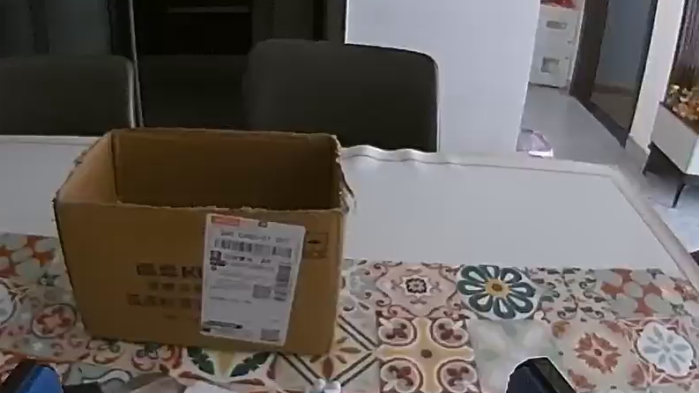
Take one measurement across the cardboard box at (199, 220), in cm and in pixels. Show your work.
Real size ≈ 21.0 cm
Edge pixels: (194, 345), (203, 130)
Size in pixels = √((203 - 194)² + (345 - 130)²) = 215 px
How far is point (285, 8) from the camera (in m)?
1.79
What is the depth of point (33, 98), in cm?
95.4
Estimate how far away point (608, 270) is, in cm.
58.9
